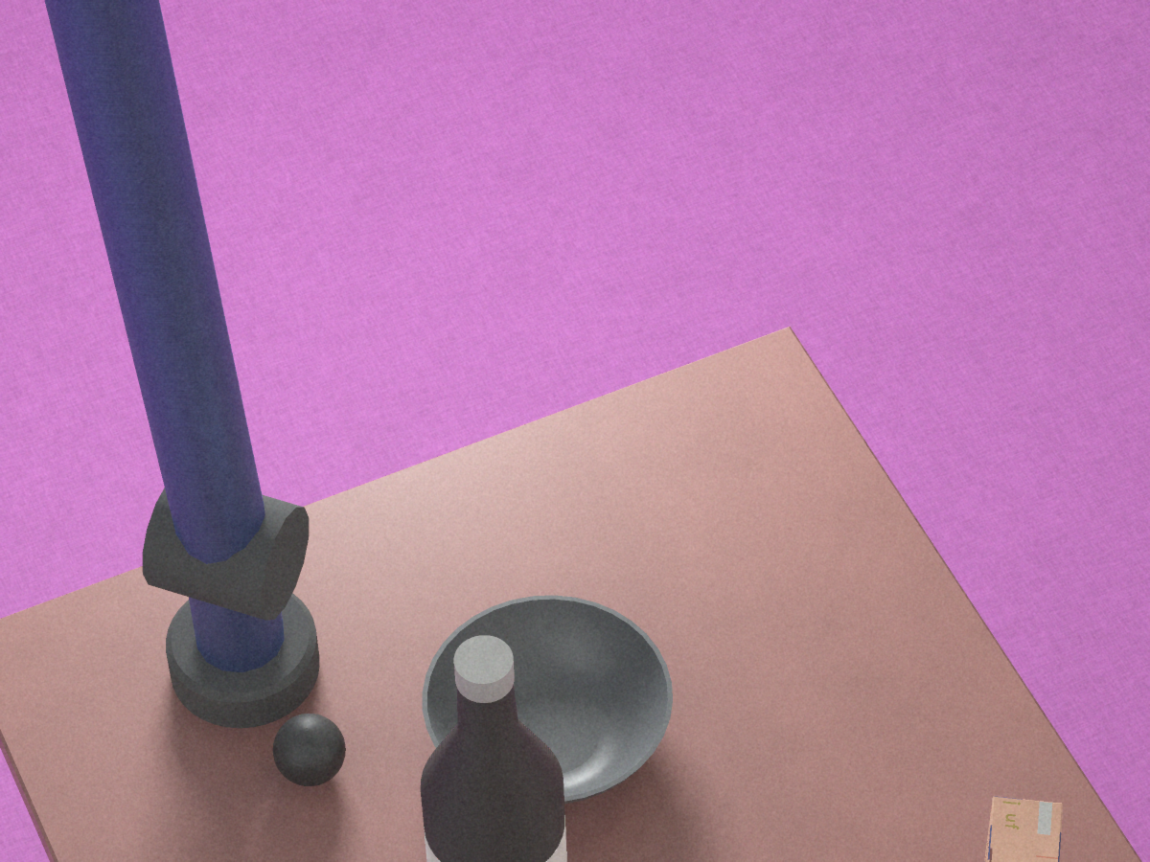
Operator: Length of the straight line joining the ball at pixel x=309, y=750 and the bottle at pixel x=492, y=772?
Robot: 0.26 m
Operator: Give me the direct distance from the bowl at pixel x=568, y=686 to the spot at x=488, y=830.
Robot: 0.29 m
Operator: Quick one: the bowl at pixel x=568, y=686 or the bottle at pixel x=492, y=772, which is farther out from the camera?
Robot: the bowl
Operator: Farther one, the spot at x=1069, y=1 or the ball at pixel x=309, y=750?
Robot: the spot at x=1069, y=1
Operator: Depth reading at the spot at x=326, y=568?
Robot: 2.25 m
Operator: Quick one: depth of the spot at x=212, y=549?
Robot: 2.07 m
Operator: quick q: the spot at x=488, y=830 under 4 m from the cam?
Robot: yes
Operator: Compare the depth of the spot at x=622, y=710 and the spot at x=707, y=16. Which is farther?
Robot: the spot at x=707, y=16
